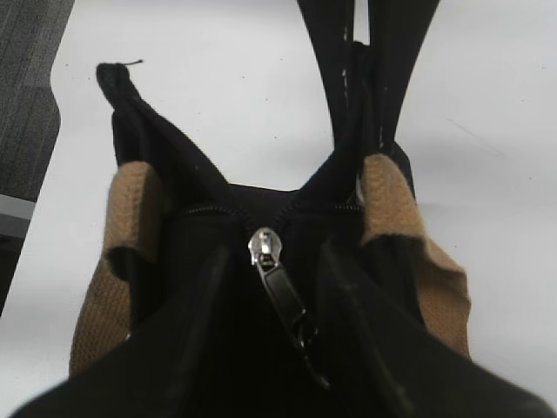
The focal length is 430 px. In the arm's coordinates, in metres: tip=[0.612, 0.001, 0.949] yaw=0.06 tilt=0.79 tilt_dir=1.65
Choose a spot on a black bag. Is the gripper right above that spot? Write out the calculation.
Black bag: pixel (318, 328)
Where the gripper would land: (276, 282)
Gap right in the picture ≈ 0.011 m
Gap up in the picture ≈ -0.013 m
Picture right, in the arm's axes = (cos(yaw), sin(yaw)) = (cos(0.06), sin(0.06)) = (0.998, 0.060)
Picture up, in the arm's axes = (-sin(yaw), cos(yaw)) = (-0.060, 0.998)
Move = gap right × picture right + gap up × picture up = 0.011 × (0.998, 0.060) + (-0.013) × (-0.060, 0.998) = (0.012, -0.012) m
New position = tip + move = (0.612, 0.001) + (0.012, -0.012) = (0.624, -0.011) m
Distance to move = √(0.012² + (-0.012)²) = 0.017 m
Lined up (within 0.02 m)? 0.017 < 0.02, so yes
